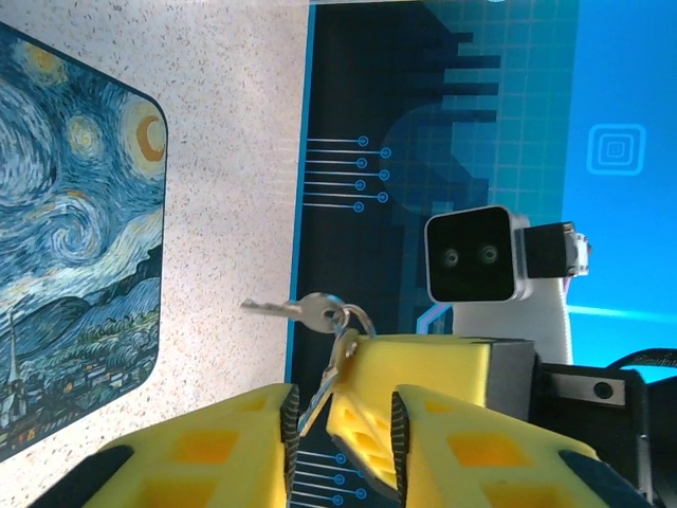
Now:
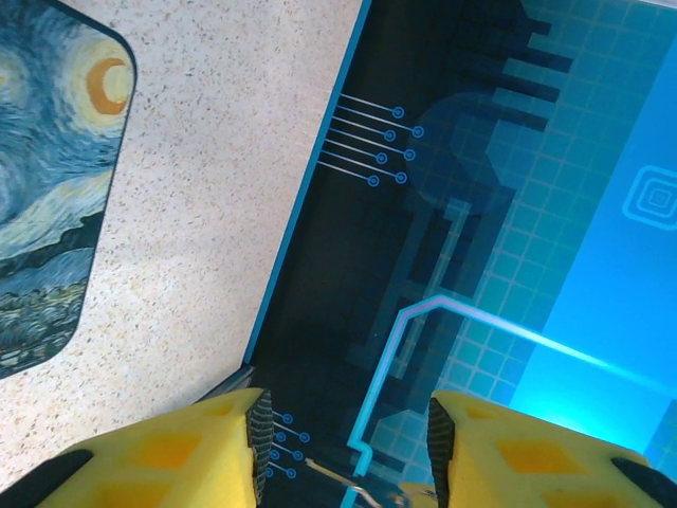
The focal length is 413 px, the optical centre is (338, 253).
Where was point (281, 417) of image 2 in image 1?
[334, 458]
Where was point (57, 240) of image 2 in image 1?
[134, 271]
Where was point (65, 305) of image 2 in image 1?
[147, 331]
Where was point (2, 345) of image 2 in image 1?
[110, 367]
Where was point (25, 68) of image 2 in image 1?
[100, 129]
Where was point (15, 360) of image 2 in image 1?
[120, 382]
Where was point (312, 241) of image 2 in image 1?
[318, 278]
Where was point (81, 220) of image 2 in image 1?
[148, 253]
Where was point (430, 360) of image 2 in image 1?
hidden
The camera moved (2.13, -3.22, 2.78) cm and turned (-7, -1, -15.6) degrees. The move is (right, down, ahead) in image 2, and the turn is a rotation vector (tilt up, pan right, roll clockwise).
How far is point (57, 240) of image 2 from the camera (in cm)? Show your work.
Same point in image 1: (134, 271)
Lens distortion: small
Without the rotation = (134, 271) rotated by (7, 1, 15.6) degrees = (150, 166)
Disparity in x = 150 - 57 = 93 px
Pixels from centre = 150 - 338 = -188 px
Depth = (focal length * move right - pixels from centre * move ahead) / disparity = (413 * 2.13 - (-188) * 2.78) / 93 = (879.69 - (-522.64)) / 93 = 1402.33 / 93 = 15.1 cm
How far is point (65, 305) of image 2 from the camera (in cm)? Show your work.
Same point in image 1: (147, 331)
Lens distortion: small
Without the rotation = (147, 331) rotated by (7, 1, 15.6) degrees = (150, 228)
Disparity in x = 150 - 65 = 85 px
Pixels from centre = 150 - 338 = -188 px
Depth = (focal length * move right - pixels from centre * move ahead) / disparity = (413 * 2.13 - (-188) * 2.78) / 85 = (879.69 - (-522.64)) / 85 = 1402.33 / 85 = 16.5 cm
